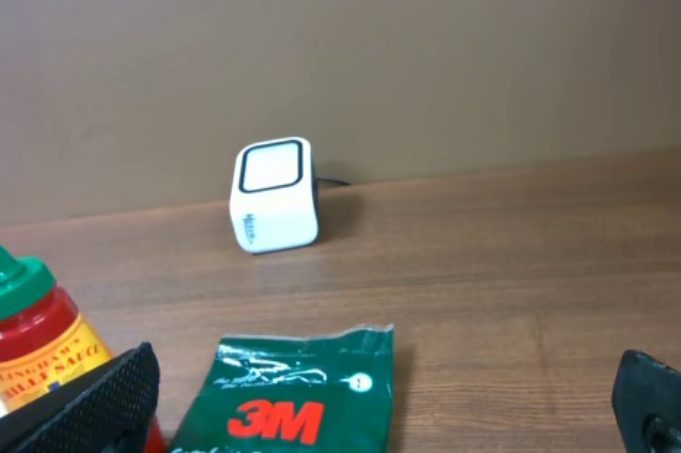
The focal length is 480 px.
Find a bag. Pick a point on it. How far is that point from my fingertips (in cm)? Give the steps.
Where the fingertips would meet: pixel (385, 372), depth ≈ 9.5 cm
Bag: pixel (292, 405), depth ≈ 30.2 cm
Ahead = object depth - fingertip depth = 30.2 - 9.5 = 20.7 cm
Right of the fingertips ≈ -6.0 cm
Down from the fingertips ≈ 9.8 cm
Distance = sqrt(ahead^2 + right^2 + down^2) = sqrt(20.7^2 + (-6.0)^2 + 9.8^2) = 23.7 cm
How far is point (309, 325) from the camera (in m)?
0.398
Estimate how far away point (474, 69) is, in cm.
56.8
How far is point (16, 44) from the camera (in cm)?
58.6
